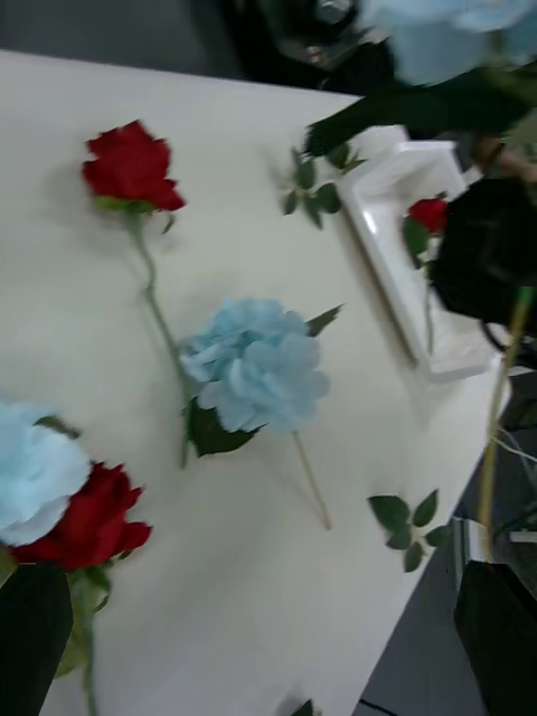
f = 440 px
How far away from the viewer does the rose seen at (x=427, y=214) sit (m)?
0.788 meters.
What's the range from the camera to point (x=63, y=539) (m)?
0.269 meters.
Looking at this photo, what's the depth of point (x=236, y=681) (m)?
0.378 meters.
